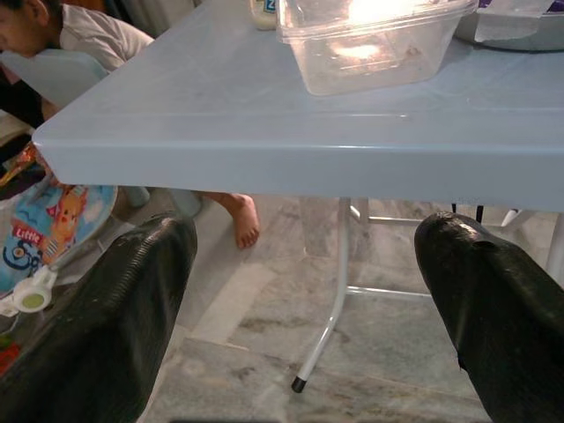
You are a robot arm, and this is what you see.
Given pixel column 276, row 350 and pixel column 466, row 357, return the one closer to the camera.
A: pixel column 276, row 350 B: pixel column 466, row 357
Answer: B
Identify the one closer to the camera: pixel column 455, row 397 or pixel column 304, row 55.
A: pixel column 455, row 397 B: pixel column 304, row 55
Answer: B
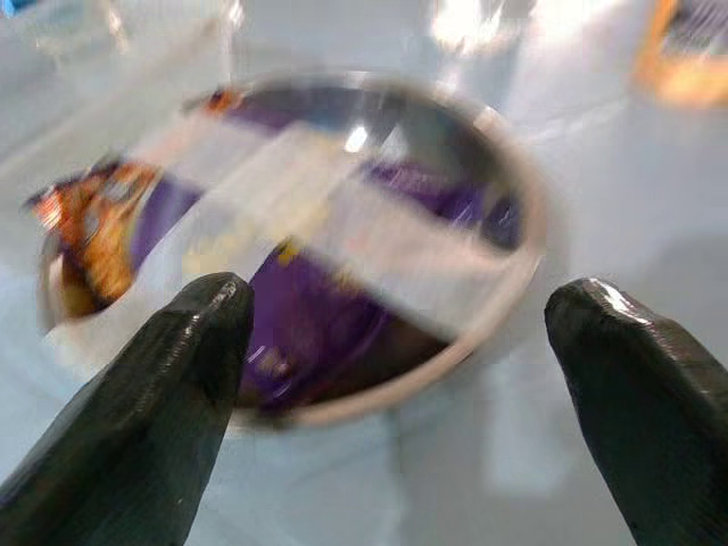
Given pixel column 569, row 139 and pixel column 342, row 410, return the one closer to the camera.
A: pixel column 569, row 139 B: pixel column 342, row 410
Answer: B
Identify the one closer to the camera: pixel column 126, row 353 or pixel column 439, row 452.
A: pixel column 439, row 452 B: pixel column 126, row 353
Answer: B
